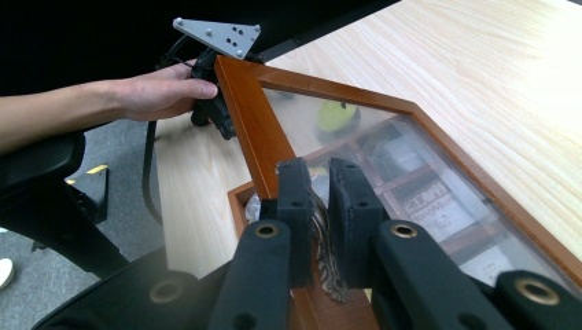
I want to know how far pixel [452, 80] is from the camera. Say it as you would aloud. Three hundred sixty-seven millimetres
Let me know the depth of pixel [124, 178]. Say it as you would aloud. One thousand four hundred fifty-four millimetres
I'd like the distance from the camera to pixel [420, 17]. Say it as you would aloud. Four hundred fifty-seven millimetres
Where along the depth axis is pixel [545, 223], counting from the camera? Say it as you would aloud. Two hundred forty-nine millimetres
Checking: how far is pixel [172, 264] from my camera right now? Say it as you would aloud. Three hundred twenty-three millimetres
